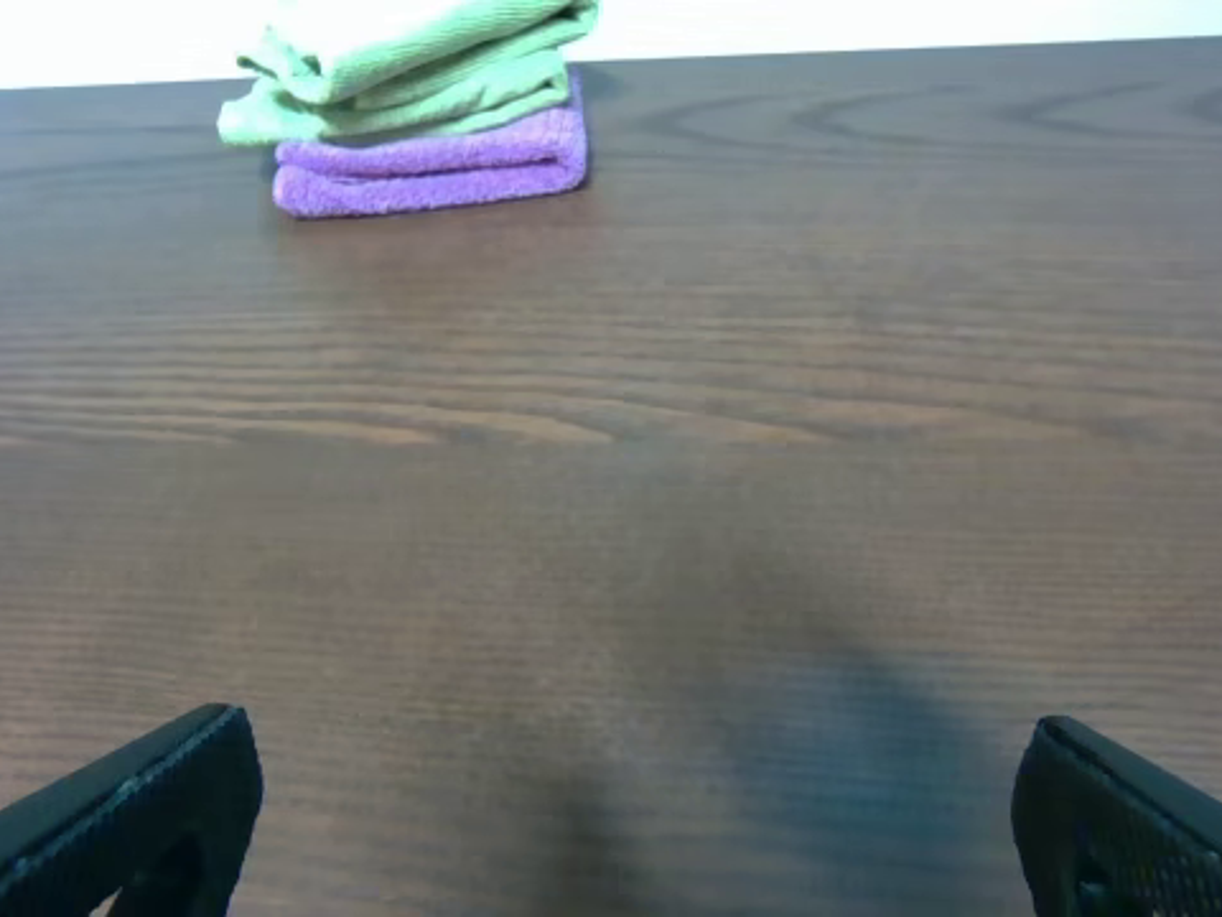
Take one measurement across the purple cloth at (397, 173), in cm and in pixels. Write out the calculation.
Actual span ≈ 15.5 cm
Edges: (275, 203), (585, 129)
Span in pixels = √((585 - 275)² + (203 - 129)²) = 319 px
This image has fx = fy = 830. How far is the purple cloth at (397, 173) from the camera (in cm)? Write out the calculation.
Distance = focal length × actual span / span in pixels = 830 × 15.5 / 319 = 40.3 cm
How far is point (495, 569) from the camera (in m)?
0.251
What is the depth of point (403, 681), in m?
0.226
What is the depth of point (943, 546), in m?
0.245
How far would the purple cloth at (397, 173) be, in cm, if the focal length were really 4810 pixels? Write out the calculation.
Distance = focal length × actual span / span in pixels = 4810 × 15.5 / 319 = 233.7 cm
